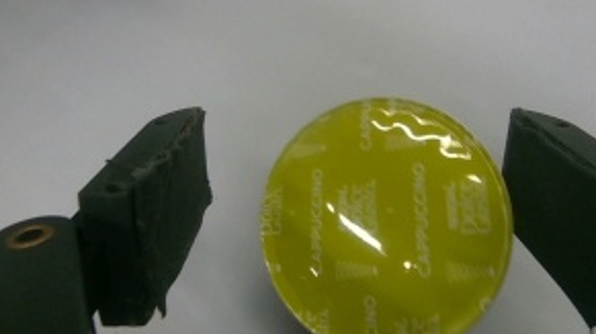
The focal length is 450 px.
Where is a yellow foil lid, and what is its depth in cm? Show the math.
Location: (388, 216)
Opposite edges: (261, 224), (511, 224)
Size in the image = 511 − 261 = 250 px
Real size ≈ 5.2 cm
Distance = focal length × real size / size in the image = 450 × 5.2 / 250 = 9.4 cm
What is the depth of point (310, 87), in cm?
15.0
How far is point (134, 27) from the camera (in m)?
0.159
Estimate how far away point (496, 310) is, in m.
0.119
